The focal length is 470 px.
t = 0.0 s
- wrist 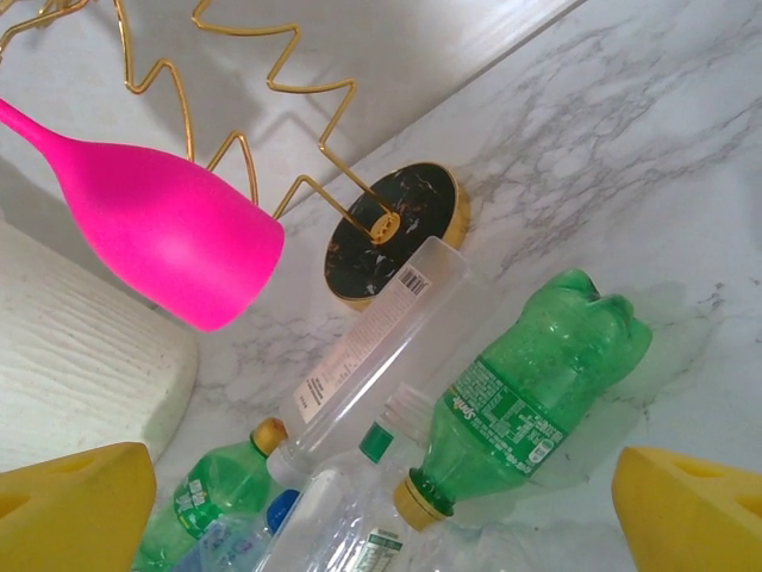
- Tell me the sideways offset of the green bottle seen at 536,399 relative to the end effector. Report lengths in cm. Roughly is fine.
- About 7 centimeters right, I think.
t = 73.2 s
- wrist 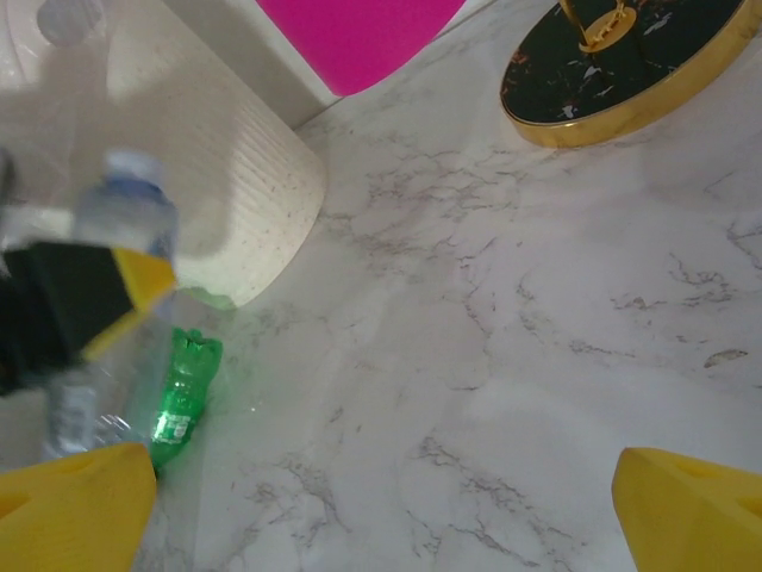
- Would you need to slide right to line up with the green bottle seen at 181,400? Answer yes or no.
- No
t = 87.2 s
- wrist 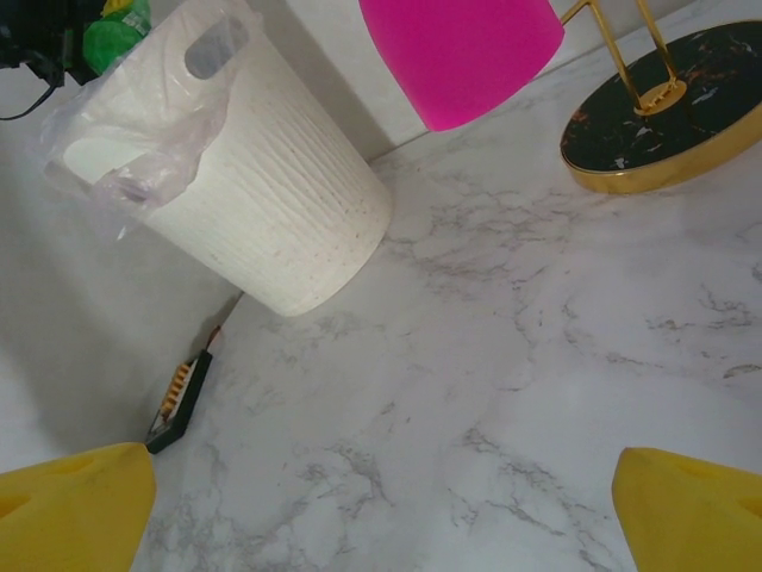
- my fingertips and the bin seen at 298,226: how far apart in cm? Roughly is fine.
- 42 centimeters.
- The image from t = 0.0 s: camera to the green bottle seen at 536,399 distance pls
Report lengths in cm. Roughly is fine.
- It's 22 centimeters away.
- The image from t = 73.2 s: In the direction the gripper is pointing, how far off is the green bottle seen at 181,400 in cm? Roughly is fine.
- About 27 centimeters, forward only.
